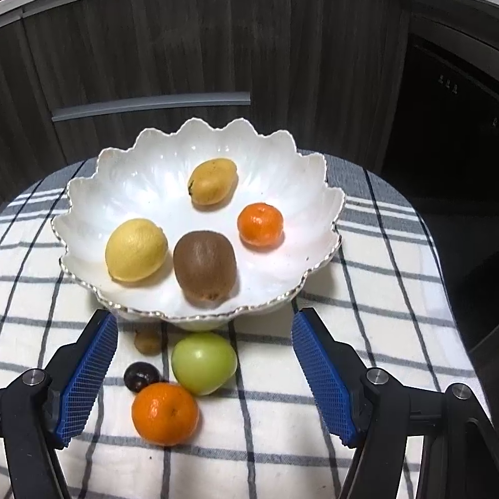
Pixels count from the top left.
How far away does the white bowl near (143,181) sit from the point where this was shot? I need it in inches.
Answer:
Looks like 15.3 in.
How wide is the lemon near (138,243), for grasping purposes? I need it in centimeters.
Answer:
That'd be about 6.0 cm.
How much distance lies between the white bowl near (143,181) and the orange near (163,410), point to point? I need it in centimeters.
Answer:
They're about 27.8 cm apart.
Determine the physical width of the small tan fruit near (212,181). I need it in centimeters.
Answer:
5.7 cm wide.
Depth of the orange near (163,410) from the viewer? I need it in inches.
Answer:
7.3 in from the camera.
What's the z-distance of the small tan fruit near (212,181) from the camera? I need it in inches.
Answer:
About 13.8 in.
